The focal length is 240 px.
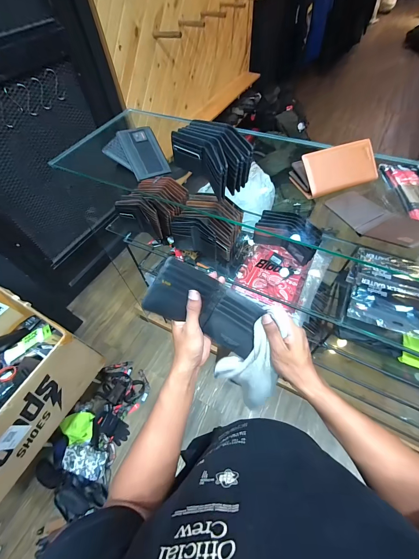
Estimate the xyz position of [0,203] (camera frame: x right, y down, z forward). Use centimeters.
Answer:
(-98.5, -35.7, 112.3)

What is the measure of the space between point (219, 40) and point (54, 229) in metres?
2.080

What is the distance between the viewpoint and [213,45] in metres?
1.969

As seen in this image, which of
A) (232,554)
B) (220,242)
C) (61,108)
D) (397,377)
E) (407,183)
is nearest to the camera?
(232,554)

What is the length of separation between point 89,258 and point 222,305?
156.2 centimetres

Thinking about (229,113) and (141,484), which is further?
(229,113)

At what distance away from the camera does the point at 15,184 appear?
3.785ft

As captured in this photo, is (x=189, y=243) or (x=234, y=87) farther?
(x=234, y=87)

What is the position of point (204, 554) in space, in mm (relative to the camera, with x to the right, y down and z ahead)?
(-4, 248, 216)

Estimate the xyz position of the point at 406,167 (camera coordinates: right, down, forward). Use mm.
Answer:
(467, -264, 566)

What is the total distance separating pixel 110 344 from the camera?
157.2cm

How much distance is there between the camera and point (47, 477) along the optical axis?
1230 millimetres

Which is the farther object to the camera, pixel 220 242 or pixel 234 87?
pixel 234 87

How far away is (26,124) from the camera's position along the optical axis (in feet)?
3.653

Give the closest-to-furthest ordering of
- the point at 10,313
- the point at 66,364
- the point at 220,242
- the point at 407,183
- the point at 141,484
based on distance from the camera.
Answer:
the point at 141,484, the point at 407,183, the point at 220,242, the point at 66,364, the point at 10,313

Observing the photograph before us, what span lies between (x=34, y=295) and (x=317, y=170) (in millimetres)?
1354

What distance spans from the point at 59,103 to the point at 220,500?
161.9cm

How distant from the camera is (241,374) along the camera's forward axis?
0.419 m

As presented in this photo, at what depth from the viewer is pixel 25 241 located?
50.62 inches

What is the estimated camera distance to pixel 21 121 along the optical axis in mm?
1092

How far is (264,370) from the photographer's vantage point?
408 millimetres

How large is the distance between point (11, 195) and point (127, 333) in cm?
100.3

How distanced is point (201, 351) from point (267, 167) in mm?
2102
